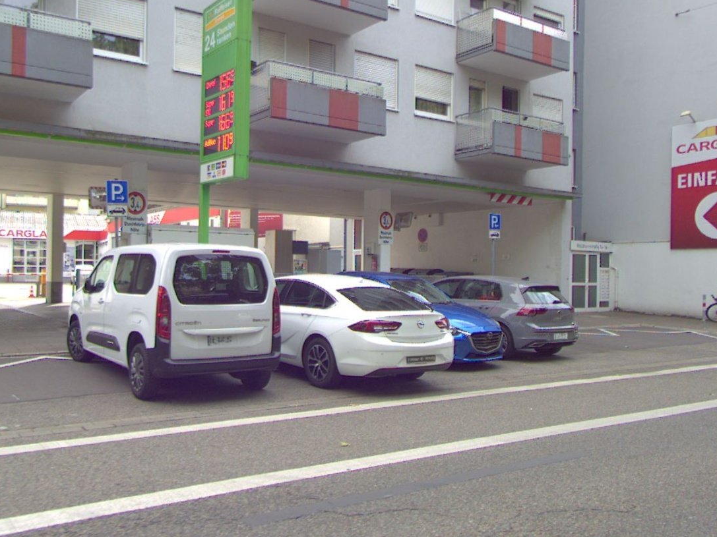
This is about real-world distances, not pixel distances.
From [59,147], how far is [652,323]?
16.5 m

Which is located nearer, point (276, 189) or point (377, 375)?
point (377, 375)

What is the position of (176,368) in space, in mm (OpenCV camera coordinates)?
(-2089, 1111, 7230)

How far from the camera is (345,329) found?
8493 millimetres

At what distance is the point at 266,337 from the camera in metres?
8.09

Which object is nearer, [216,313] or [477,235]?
[216,313]

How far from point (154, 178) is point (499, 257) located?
1331cm

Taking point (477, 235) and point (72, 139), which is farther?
point (477, 235)

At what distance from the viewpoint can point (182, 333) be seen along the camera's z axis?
7.32m

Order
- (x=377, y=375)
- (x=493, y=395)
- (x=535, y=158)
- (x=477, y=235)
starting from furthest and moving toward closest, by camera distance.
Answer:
(x=477, y=235) → (x=535, y=158) → (x=377, y=375) → (x=493, y=395)

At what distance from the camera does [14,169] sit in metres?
16.8

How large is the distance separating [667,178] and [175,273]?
21.0 m

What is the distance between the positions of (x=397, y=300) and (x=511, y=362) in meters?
3.36

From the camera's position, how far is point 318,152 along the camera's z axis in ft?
56.3

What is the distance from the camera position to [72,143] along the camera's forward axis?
44.0 ft

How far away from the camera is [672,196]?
23.9m

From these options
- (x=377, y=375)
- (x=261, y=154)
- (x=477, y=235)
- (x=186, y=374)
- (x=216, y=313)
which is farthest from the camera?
(x=477, y=235)

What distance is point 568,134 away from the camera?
26329 millimetres

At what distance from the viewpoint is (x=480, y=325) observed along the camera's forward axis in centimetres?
1103

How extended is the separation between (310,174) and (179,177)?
398 centimetres

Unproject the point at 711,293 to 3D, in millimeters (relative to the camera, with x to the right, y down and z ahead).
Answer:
(11040, 771, 22712)

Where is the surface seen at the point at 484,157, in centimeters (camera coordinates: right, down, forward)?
(383, -334, 2111)

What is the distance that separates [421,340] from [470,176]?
1204 centimetres
